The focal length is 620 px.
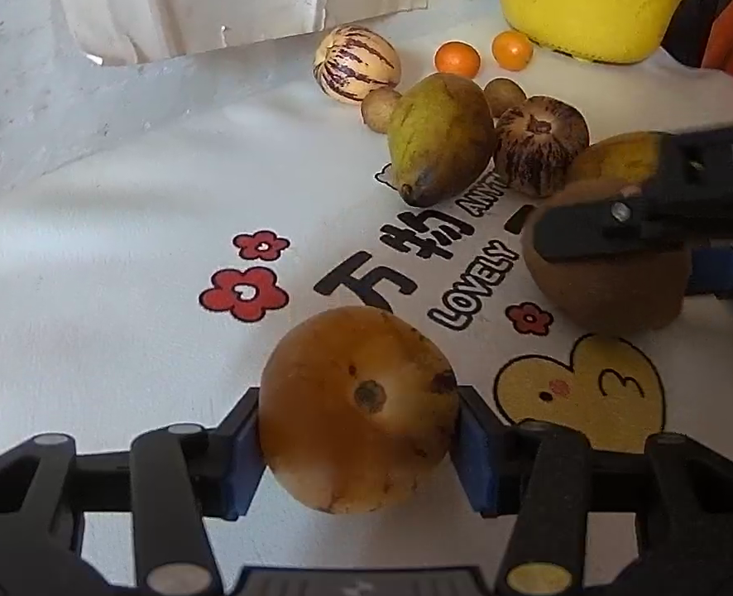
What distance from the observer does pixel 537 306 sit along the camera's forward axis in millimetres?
234

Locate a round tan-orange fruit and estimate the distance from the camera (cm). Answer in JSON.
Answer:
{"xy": [360, 408], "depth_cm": 12.4}

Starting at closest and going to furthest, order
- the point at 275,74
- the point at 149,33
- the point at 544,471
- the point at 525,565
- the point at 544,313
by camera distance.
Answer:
the point at 525,565
the point at 544,471
the point at 544,313
the point at 149,33
the point at 275,74

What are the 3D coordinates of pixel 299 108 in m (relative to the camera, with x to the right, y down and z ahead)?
(-0.040, -0.114, 0.355)

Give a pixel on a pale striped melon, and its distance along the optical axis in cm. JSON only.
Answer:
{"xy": [357, 63], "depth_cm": 34.0}

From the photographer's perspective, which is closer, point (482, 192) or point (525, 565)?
point (525, 565)

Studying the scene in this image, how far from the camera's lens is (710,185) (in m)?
0.13

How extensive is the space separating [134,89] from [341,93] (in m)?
0.12

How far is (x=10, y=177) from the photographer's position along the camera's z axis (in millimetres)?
250

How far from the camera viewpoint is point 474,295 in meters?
0.24

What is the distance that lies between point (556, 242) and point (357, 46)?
0.21 metres

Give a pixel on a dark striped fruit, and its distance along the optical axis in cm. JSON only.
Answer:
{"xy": [541, 146], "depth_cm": 27.5}

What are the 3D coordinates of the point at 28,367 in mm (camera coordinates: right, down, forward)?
(-109, 24, 176)

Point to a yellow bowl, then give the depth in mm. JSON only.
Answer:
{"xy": [588, 9], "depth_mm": 472}

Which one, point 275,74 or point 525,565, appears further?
point 275,74

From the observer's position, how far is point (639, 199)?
0.16 m

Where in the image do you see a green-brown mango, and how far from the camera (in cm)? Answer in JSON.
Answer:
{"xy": [440, 139], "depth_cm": 26.2}

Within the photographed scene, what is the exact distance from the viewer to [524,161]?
11.00 inches

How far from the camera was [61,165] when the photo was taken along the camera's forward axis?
0.881 feet

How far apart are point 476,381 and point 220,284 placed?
3.86 inches

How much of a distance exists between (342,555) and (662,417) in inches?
4.74

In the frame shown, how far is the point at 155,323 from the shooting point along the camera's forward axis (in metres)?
0.20
